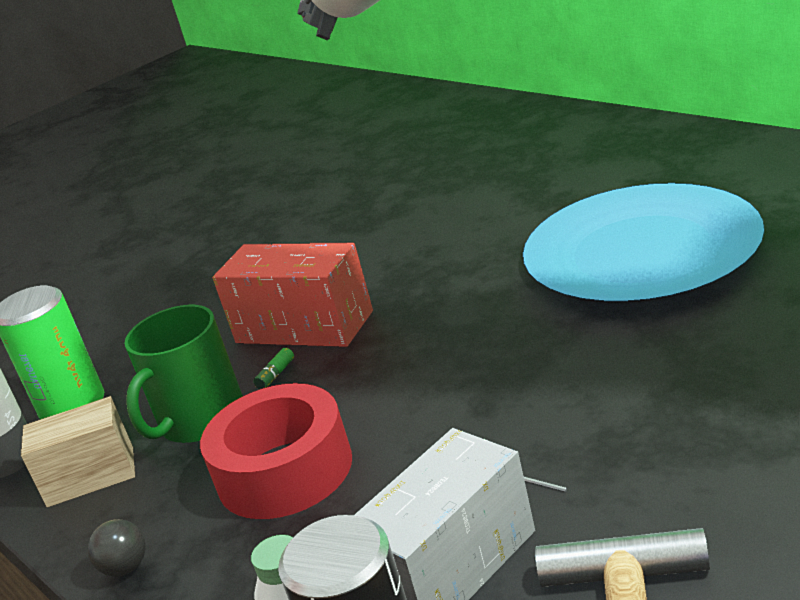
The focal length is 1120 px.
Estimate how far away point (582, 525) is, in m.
0.793
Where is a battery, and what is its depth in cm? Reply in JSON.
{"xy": [273, 368], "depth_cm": 104.8}
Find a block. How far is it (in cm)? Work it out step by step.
Position in the image: (78, 451)
Edge pixels: (28, 468), (127, 435)
Size in the image = sqrt((127 - 28)**2 + (468 - 435)**2) = 104 px
Physical size ~ 8.6 cm
Distance from the camera = focal length * physical size / size in the image = 1120 * 8.6 / 104 = 92.6 cm
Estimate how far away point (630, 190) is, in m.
1.190
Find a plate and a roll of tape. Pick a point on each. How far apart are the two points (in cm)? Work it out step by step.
Plate: pixel (643, 242), depth ~ 111.0 cm
Roll of tape: pixel (283, 470), depth ~ 85.7 cm
Difference in the image plane ~ 38.1 cm
Depth difference = 111.0 - 85.7 = 25.3 cm
Total distance = sqrt(difference in the image plane**2 + depth difference**2) = sqrt(38.1**2 + 25.3**2) = 45.7 cm
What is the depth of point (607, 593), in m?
0.708
